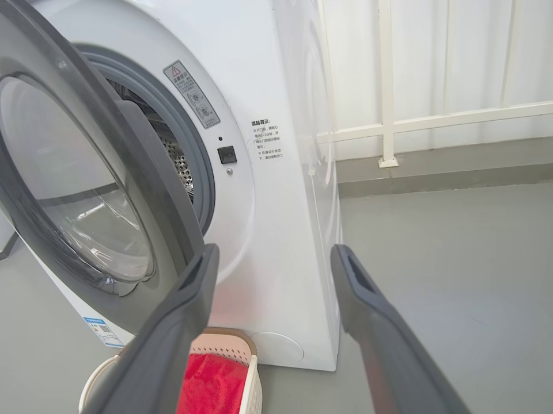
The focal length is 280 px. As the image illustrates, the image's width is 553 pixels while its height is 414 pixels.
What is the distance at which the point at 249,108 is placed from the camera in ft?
0.973

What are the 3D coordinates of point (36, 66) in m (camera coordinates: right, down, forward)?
(-0.186, -0.109, 0.204)

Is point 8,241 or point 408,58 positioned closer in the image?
point 408,58

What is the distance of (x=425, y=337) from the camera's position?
54.6 cm

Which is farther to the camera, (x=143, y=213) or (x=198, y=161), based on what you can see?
(x=198, y=161)

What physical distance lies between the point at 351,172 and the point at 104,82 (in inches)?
38.48

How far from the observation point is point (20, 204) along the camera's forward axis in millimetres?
428

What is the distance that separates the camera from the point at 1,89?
32.0 cm

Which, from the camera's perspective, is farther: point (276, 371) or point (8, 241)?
point (8, 241)

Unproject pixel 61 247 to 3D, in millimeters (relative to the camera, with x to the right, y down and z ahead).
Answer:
(-364, 69, 458)

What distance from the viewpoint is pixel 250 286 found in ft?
1.406

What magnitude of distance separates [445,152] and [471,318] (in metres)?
0.722

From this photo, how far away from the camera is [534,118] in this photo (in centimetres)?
98.0

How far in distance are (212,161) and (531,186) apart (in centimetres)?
108.9

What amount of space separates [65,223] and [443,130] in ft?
3.889

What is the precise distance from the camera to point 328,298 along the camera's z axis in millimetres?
431

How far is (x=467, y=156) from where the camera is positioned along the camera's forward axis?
3.382ft

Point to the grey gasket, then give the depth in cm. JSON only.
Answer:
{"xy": [203, 172], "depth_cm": 36.6}
